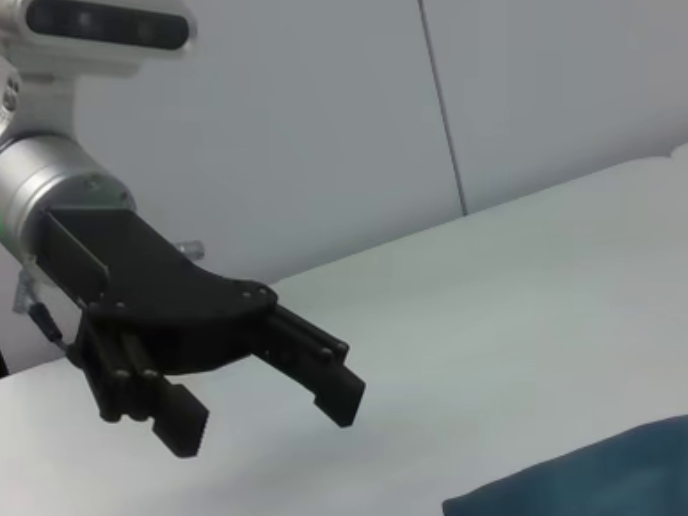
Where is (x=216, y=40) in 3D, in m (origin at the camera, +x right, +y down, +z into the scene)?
(-0.096, -0.164, 0.806)

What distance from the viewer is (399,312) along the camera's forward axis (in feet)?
2.511

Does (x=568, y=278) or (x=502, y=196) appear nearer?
(x=568, y=278)

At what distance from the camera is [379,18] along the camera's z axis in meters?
0.834

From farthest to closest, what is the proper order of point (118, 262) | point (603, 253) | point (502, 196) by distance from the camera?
point (502, 196)
point (603, 253)
point (118, 262)

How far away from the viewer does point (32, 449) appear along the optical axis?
0.710 metres

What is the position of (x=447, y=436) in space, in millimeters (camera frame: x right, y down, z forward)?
(57, 99, 598)

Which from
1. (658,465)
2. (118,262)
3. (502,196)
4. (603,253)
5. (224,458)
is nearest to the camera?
(118,262)

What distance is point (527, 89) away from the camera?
89.2cm

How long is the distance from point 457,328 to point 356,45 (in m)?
0.252

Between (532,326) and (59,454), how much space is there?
31.5 cm

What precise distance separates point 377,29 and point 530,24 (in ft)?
0.423

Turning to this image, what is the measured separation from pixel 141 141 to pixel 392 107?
201 mm

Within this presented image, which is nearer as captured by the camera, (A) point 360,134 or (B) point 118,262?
(B) point 118,262

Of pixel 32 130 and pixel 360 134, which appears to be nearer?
pixel 32 130

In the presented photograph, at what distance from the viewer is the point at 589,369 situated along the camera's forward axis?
2.058 feet

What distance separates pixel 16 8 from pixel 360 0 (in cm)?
41.6

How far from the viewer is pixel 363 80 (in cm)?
85.0

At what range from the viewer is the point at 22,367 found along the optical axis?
85.6 centimetres

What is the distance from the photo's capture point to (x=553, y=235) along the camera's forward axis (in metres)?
0.823

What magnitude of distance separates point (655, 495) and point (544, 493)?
0.050 m

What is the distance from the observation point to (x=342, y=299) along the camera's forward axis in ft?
2.659

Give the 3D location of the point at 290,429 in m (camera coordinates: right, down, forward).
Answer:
(-0.032, 0.104, 0.649)
